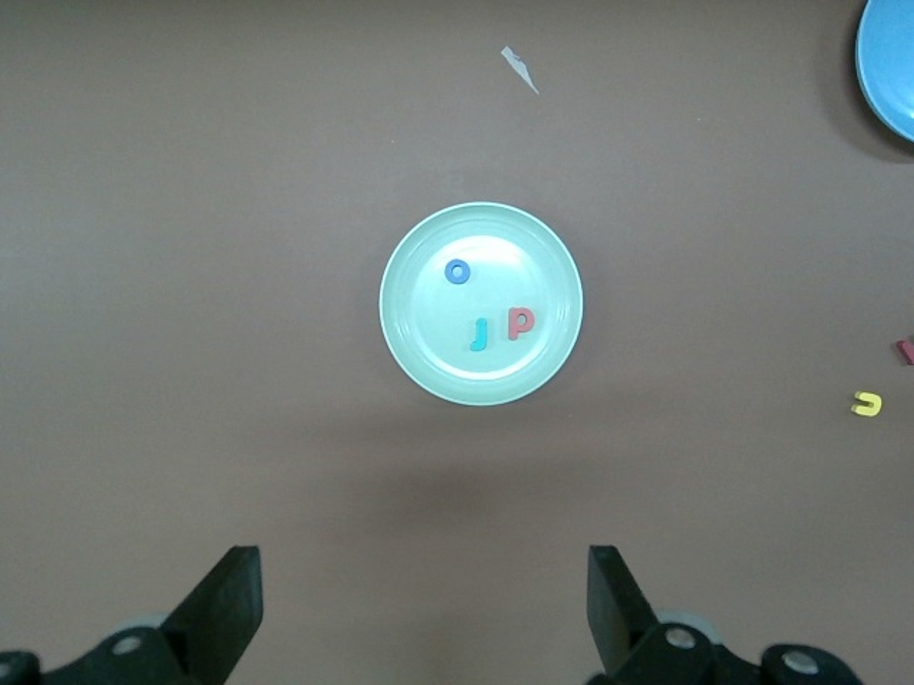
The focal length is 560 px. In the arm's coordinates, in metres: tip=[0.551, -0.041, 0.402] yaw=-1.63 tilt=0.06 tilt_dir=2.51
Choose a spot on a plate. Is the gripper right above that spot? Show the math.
Plate: at (480, 284)
Where the gripper would land: (464, 355)
Error right in the image ≈ 0.018 m
Error up in the image ≈ 0.070 m
Image right, in the arm's axes = (cos(yaw), sin(yaw)) = (cos(-1.63), sin(-1.63)) = (-0.059, -0.998)
Image up, in the arm's axes = (-sin(yaw), cos(yaw)) = (0.998, -0.059)
Move = error right × image right + error up × image up = 0.018 × (-0.059, -0.998) + 0.070 × (0.998, -0.059) = (0.069, -0.022) m
New position = tip + move = (0.551, -0.041) + (0.069, -0.022) = (0.620, -0.063) m
Distance to move = √(0.069² + (-0.022)²) = 0.072 m
Lined up (within 0.02 m)? 0.072 ≥ 0.02, so no
